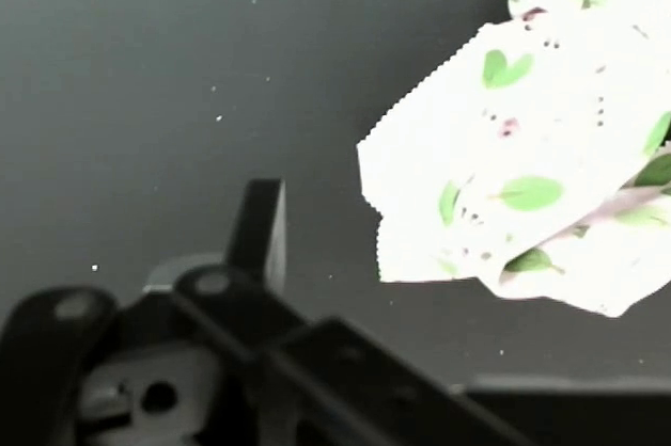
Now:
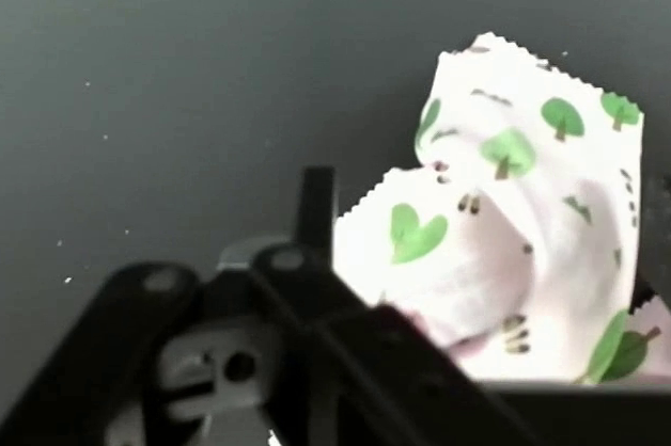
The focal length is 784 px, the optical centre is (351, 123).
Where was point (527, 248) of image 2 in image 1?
[598, 67]
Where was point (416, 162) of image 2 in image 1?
[507, 15]
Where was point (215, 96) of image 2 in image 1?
out of view
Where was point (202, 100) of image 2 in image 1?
out of view
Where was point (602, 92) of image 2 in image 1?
out of view
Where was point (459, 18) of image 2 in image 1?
out of view
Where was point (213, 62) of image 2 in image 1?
out of view
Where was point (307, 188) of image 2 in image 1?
on the gripper
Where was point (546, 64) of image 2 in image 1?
out of view
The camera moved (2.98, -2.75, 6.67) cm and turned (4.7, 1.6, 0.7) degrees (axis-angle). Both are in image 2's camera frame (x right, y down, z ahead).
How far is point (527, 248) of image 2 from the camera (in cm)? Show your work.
Same point in image 1: (598, 67)
Lens distortion: small
Corrected for the turn = (598, 67) rotated by (-4.7, -1.6, -0.7) degrees = (573, 129)
Shift in y = 129 - 248 = -119 px
Pixels from centre = 129 - 123 = 6 px
Depth = (focal length * move down - pixels from centre * move ahead) / shift = (784 * (-2.75) - 6 * 6.67) / (-119) = (-2156 - 40.02) / (-119) = -2196.02 / (-119) = 18.5 cm
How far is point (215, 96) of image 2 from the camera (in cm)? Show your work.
Same point in image 1: out of view, so can't triangulate
Depth by eye ≈ 24.4 cm
